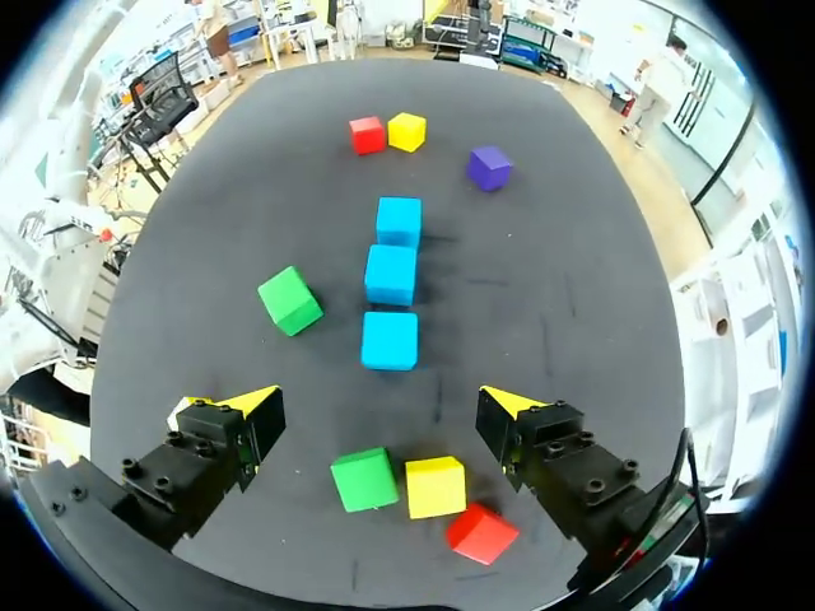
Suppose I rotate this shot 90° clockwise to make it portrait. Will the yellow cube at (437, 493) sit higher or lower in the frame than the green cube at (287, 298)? lower
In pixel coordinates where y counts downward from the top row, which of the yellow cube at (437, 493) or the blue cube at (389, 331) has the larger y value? the yellow cube
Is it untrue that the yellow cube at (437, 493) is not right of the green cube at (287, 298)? yes
